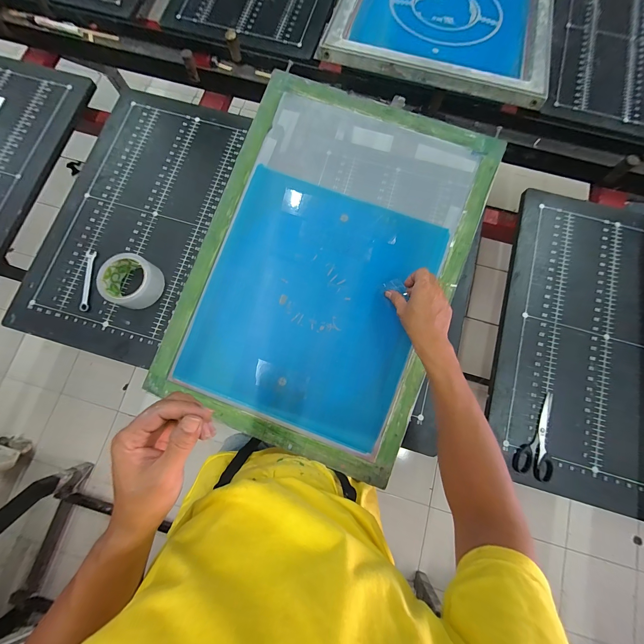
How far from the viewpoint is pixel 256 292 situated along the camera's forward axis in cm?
50.9

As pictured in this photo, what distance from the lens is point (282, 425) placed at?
479 mm

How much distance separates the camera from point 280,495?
0.999 ft

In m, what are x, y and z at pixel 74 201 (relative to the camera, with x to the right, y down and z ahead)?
(-0.548, -0.266, 0.604)

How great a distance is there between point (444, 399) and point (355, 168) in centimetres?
51.7

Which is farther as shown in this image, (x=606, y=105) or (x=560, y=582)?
(x=560, y=582)

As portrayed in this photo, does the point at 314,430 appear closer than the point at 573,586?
Yes

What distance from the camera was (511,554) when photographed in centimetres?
27.2

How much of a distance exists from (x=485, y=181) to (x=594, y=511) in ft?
5.538

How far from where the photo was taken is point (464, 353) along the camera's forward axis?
146.8 cm

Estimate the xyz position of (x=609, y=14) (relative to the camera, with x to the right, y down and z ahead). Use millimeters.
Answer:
(773, -828, 734)

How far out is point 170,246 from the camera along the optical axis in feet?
1.971

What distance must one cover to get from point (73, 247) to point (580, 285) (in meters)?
1.072

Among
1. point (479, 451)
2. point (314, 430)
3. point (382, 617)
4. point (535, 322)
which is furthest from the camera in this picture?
point (535, 322)

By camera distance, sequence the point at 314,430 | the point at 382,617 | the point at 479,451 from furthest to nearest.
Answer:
1. the point at 314,430
2. the point at 479,451
3. the point at 382,617

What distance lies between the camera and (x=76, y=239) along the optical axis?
58.3cm

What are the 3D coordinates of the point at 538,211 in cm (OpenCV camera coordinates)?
(47.1, -24.1, 59.4)

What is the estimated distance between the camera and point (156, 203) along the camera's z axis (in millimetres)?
600

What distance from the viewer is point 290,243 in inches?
20.10

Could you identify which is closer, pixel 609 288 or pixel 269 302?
pixel 269 302

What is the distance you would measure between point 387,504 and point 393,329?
4.047ft

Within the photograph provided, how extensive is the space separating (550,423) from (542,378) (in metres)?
0.081

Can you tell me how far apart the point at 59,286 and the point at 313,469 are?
24.63 inches
